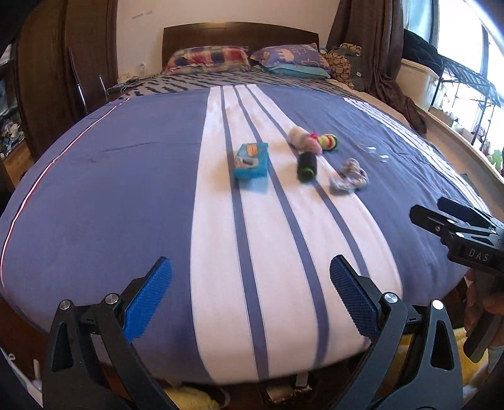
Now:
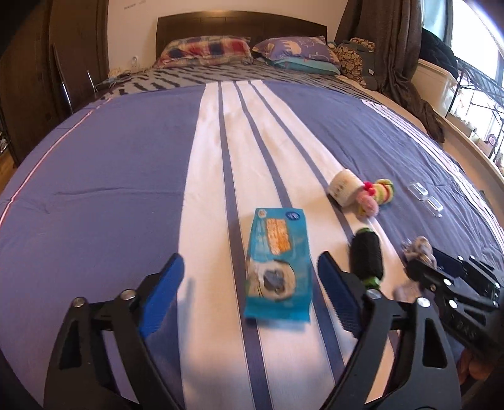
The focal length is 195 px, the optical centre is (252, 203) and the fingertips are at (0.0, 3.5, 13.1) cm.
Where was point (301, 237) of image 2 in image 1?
[264, 149]
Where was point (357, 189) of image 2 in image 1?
[303, 135]
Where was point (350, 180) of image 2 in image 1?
[299, 131]
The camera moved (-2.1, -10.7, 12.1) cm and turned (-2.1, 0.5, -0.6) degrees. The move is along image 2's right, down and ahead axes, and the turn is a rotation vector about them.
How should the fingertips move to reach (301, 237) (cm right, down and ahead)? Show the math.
Same point in image 1: (264, 149)
Lens distortion: small
With the camera's turn undone = (264, 149) rotated by (2.1, -0.5, 0.6) degrees = (263, 141)
Disparity in y = 141 - 237 = -96 px
Pixels from centre = 141 - 203 = -62 px
Depth = (focal length · move down - pixels from centre · move ahead) / disparity = (195 · (-10.7) - (-62) · 12.1) / (-96) = (-2086.5 - (-750.2)) / (-96) = -1336.3 / (-96) = 13.9 cm
Right of the camera = (x - centre x) · depth / focal length = (301 - 252) · 13.9 / 195 = 3.5 cm
Down from the camera = (y - centre y) · depth / focal length = (237 - 203) · 13.9 / 195 = 2.4 cm
Offset = (right, down, depth) - fingertips = (3.5, 2.4, 13.9) - (0.0, 3.5, 13.1) = (3.5, -1.1, 0.8) cm
Between the fingers? maybe
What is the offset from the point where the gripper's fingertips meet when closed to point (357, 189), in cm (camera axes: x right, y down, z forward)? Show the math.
Same point in image 1: (303, 135)
Lens distortion: too large to triangulate
Depth ≈ 17.0 cm
Right of the camera ≈ 10.2 cm
Down from the camera ≈ -1.4 cm
Offset = (right, down, depth) - fingertips = (10.2, -1.4, 17.0) - (0.0, 3.5, 13.1) = (10.2, -4.9, 3.9) cm
Between the fingers? no
